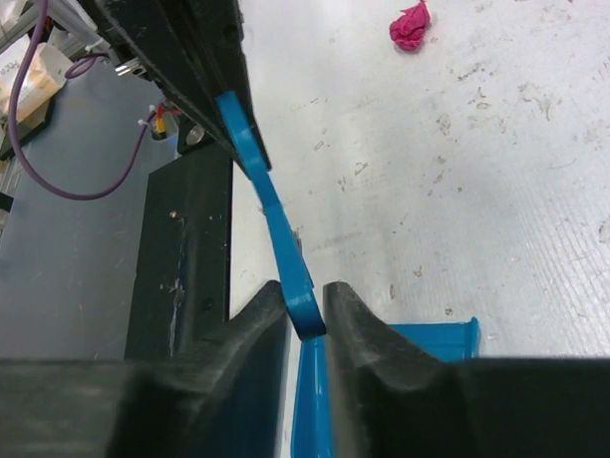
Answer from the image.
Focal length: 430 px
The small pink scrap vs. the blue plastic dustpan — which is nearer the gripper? the blue plastic dustpan
